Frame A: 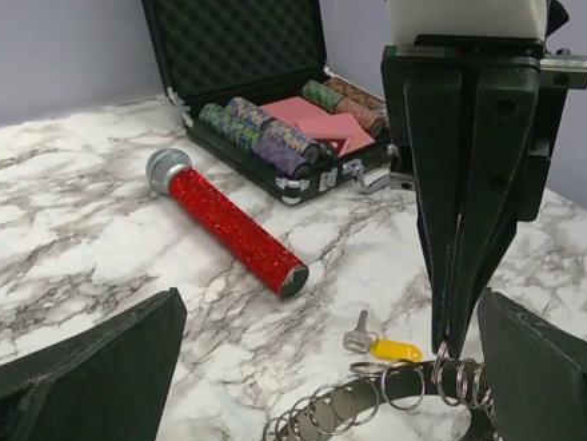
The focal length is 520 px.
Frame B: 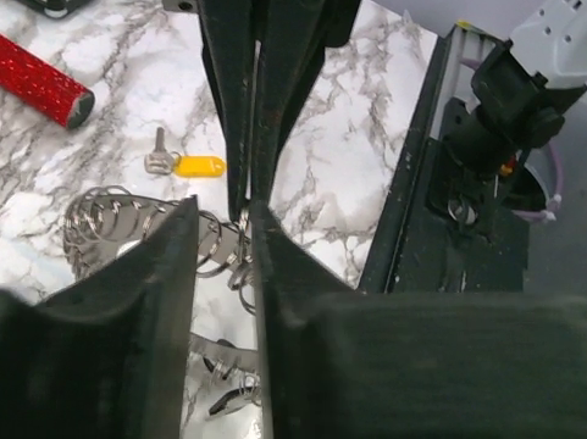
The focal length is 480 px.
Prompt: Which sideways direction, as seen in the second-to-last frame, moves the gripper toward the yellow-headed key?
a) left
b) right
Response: b

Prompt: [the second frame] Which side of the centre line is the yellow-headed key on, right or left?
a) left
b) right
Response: a

